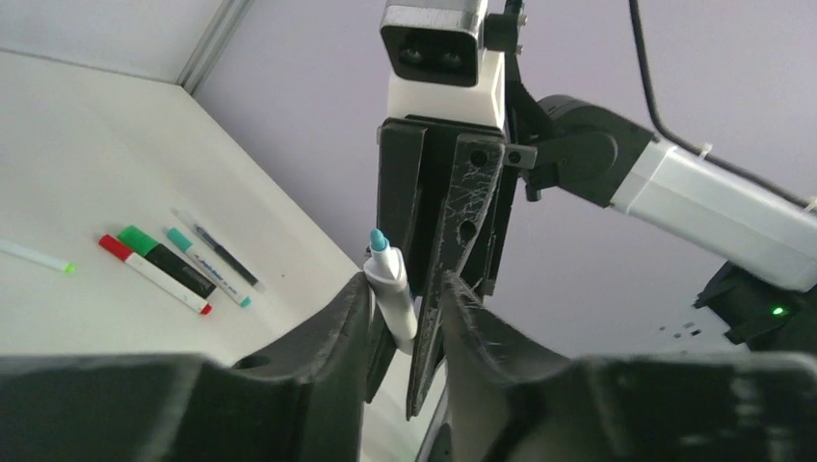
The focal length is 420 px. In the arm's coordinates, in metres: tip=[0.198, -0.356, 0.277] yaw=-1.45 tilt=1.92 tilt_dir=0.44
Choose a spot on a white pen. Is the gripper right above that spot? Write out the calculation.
White pen: pixel (383, 267)
Going straight down, the gripper lands: below the image
Offset right in the image ≈ -0.015 m
Offset up in the image ≈ -0.014 m, after correcting for the viewing angle (in raw pixels, the point is above the landing spot)
Image right, in the arm's axes = (cos(yaw), sin(yaw)) = (cos(-1.45), sin(-1.45)) = (0.121, -0.993)
Image up, in the arm's axes = (-sin(yaw), cos(yaw)) = (0.993, 0.121)
Move = offset right × image right + offset up × image up = -0.015 × (0.121, -0.993) + (-0.014) × (0.993, 0.121) = (-0.016, 0.013) m
Target = tip + move = (0.198, -0.356) + (-0.016, 0.013) = (0.182, -0.343) m
Length of the move = √((-0.016)² + 0.013²) = 0.021 m
Lined up (within 0.02 m)? 0.021 ≥ 0.02, so no
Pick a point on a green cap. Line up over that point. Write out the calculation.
Green cap: pixel (131, 236)
Going straight down, the gripper lands: below the image
Offset right in the image ≈ -0.154 m
Offset up in the image ≈ 0.248 m
Image right, in the arm's axes = (cos(yaw), sin(yaw)) = (cos(-1.45), sin(-1.45)) = (0.121, -0.993)
Image up, in the arm's axes = (-sin(yaw), cos(yaw)) = (0.993, 0.121)
Move = offset right × image right + offset up × image up = -0.154 × (0.121, -0.993) + 0.248 × (0.993, 0.121) = (0.228, 0.183) m
Target = tip + move = (0.198, -0.356) + (0.228, 0.183) = (0.426, -0.173) m
Length of the move = √(0.228² + 0.183²) = 0.292 m
Lined up to begin with (within 0.02 m)? 0.292 ≥ 0.02, so no
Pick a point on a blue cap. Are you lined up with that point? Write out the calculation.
Blue cap: pixel (177, 238)
Going straight down, the gripper lands: below the image
Offset right in the image ≈ -0.125 m
Offset up in the image ≈ 0.295 m
Image right, in the arm's axes = (cos(yaw), sin(yaw)) = (cos(-1.45), sin(-1.45)) = (0.121, -0.993)
Image up, in the arm's axes = (-sin(yaw), cos(yaw)) = (0.993, 0.121)
Move = offset right × image right + offset up × image up = -0.125 × (0.121, -0.993) + 0.295 × (0.993, 0.121) = (0.278, 0.160) m
Target = tip + move = (0.198, -0.356) + (0.278, 0.160) = (0.476, -0.196) m
Length of the move = √(0.278² + 0.160²) = 0.321 m
Lined up (within 0.02 m)? 0.321 ≥ 0.02, so no
